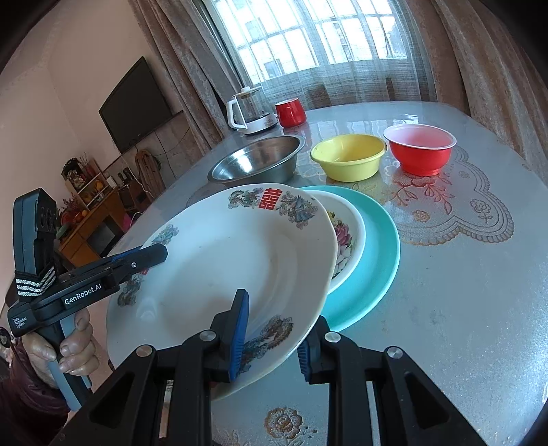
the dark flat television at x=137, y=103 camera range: 122 cm
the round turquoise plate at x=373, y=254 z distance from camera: 18 cm
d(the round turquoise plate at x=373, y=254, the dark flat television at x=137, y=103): 195 cm
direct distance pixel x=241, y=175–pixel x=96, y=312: 38 cm
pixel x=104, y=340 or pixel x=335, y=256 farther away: pixel x=104, y=340
